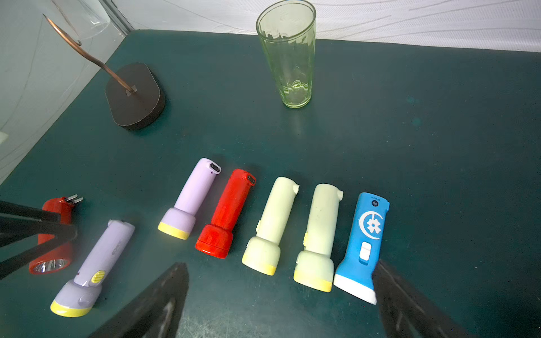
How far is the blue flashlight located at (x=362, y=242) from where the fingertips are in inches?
6.7 in
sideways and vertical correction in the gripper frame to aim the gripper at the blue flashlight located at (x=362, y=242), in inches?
right by 4.0 in, down by 3.5 in
